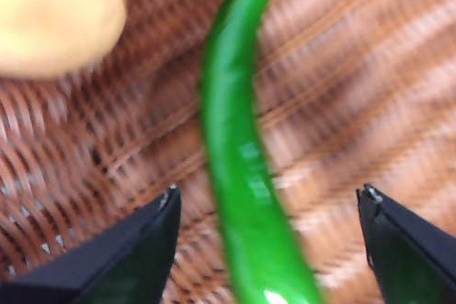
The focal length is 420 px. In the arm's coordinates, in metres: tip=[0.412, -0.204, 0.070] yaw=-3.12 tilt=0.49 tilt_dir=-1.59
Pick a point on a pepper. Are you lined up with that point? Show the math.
Pepper: pixel (274, 281)
Spot straight below the gripper: (270, 196)
Offset right in the image ≈ 0.001 m
Offset up in the image ≈ -0.029 m
Image right, in the arm's axes = (cos(yaw), sin(yaw)) = (cos(-3.12), sin(-3.12)) = (-1.000, -0.022)
Image up, in the arm's axes = (-sin(yaw), cos(yaw)) = (0.022, -1.000)
Move = offset right * image right + offset up * image up = 0.001 * (-1.000, -0.022) + (-0.029) * (0.022, -1.000) = (-0.002, 0.029) m
New position = tip + move = (0.412, -0.204) + (-0.002, 0.029) = (0.410, -0.175) m
Length of the move = sqrt((-0.002)^2 + 0.029^2) = 0.029 m
Lined up (within 0.02 m)? 0.029 >= 0.02, so no
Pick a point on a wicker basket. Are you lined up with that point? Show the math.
Wicker basket: pixel (409, 78)
Spot straight below the gripper: (270, 196)
Offset right in the image ≈ 0.061 m
Offset up in the image ≈ 0.049 m
Image right, in the arm's axes = (cos(yaw), sin(yaw)) = (cos(-3.12), sin(-3.12)) = (-1.000, -0.022)
Image up, in the arm's axes = (-sin(yaw), cos(yaw)) = (0.022, -1.000)
Move = offset right * image right + offset up * image up = 0.061 * (-1.000, -0.022) + 0.049 * (0.022, -1.000) = (-0.060, -0.050) m
New position = tip + move = (0.412, -0.204) + (-0.060, -0.050) = (0.352, -0.254) m
Length of the move = sqrt((-0.060)^2 + (-0.050)^2) = 0.078 m
Lined up (within 0.02 m)? 0.078 >= 0.02, so no
